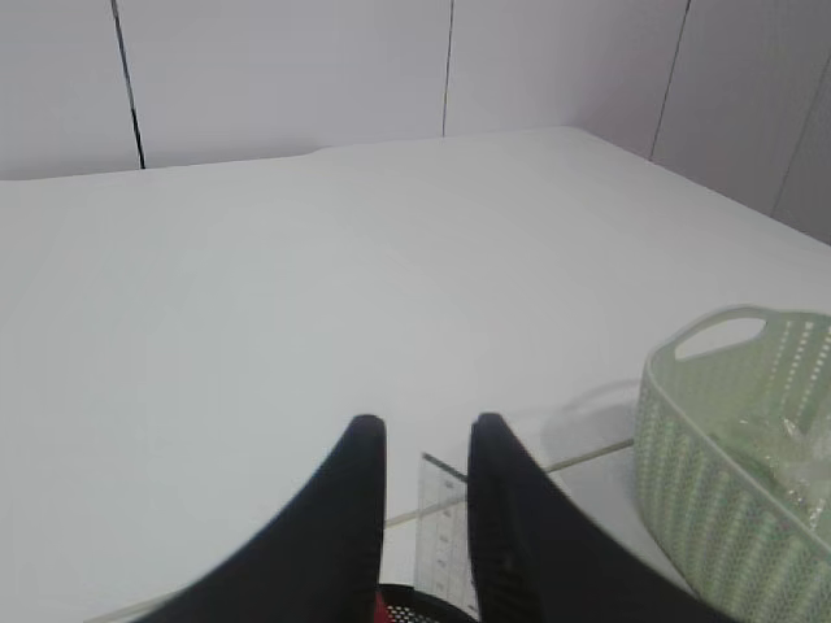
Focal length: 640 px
How should the TCP move vertically in its camera image, up or down, to point straight at the ruler at (444, 544)?

Shift down, then it points at the ruler at (444, 544).

How far should the end effector advance along its axis to be level with the ruler at (444, 544), in cm? Round it.

4 cm more.

